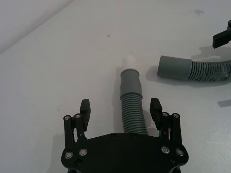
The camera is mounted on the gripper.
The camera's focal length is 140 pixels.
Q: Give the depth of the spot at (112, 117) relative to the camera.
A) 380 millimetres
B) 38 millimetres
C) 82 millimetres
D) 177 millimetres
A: D)
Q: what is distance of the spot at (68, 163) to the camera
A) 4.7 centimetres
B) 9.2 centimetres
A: B)
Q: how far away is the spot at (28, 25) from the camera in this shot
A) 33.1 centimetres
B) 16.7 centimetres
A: A)
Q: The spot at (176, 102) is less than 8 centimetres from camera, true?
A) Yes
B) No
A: B)
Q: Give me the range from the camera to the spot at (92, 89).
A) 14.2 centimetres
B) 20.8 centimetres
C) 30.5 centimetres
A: B)
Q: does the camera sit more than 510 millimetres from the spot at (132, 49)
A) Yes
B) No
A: B)
